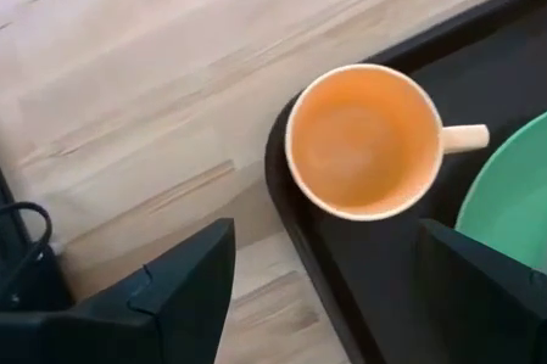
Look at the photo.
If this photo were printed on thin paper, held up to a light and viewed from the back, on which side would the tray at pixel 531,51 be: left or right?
left

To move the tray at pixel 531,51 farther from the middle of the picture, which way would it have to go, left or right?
right

